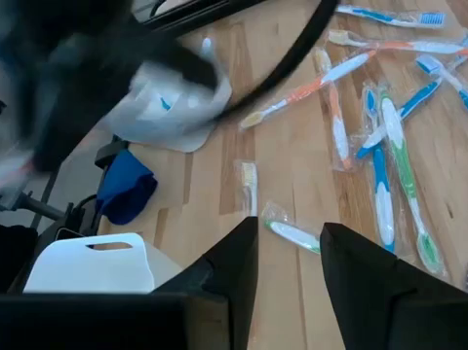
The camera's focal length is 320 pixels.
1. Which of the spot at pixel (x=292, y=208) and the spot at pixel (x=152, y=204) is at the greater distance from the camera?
The spot at pixel (x=152, y=204).
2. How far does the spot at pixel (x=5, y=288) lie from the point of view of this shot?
68.2 centimeters.
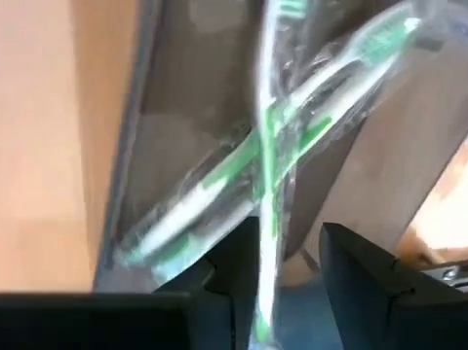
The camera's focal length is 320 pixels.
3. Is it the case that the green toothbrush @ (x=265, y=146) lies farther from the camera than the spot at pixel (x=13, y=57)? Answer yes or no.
Yes.
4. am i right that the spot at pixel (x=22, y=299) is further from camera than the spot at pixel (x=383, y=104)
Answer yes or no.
No.
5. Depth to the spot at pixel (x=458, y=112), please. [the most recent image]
19.6 centimeters.
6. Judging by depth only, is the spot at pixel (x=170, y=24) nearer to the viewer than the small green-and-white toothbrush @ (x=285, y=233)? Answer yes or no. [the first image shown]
No.
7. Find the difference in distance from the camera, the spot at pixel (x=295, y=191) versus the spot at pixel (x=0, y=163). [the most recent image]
5.0 centimeters.
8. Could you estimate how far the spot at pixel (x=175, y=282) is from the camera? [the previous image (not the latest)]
6.4 centimeters.
